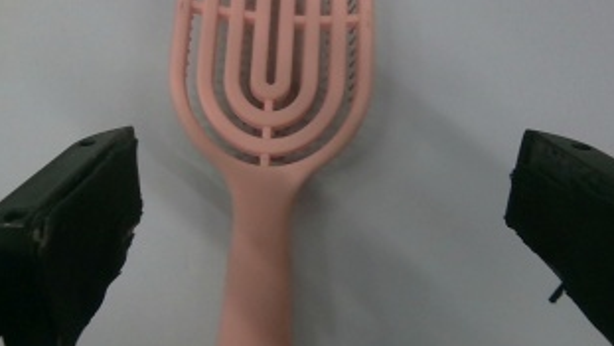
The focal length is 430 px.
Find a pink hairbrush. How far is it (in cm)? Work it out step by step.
Pixel: (273, 62)
Edge pixels: (186, 131), (354, 131)
Size in the image = 354 - 186 = 168 px
Actual size ≈ 5.8 cm
Depth = focal length × actual size / size in the image = 430 × 5.8 / 168 = 14.8 cm
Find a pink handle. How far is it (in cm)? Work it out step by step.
Pixel: (255, 327)
Edge pixels: (227, 271), (290, 273)
Size in the image = √((290 - 227)² + (273 - 271)²) = 63 px
Actual size ≈ 2.2 cm
Depth = focal length × actual size / size in the image = 430 × 2.2 / 63 = 15.0 cm
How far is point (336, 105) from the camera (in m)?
0.150
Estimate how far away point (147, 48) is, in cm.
18.5
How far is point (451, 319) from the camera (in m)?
0.172
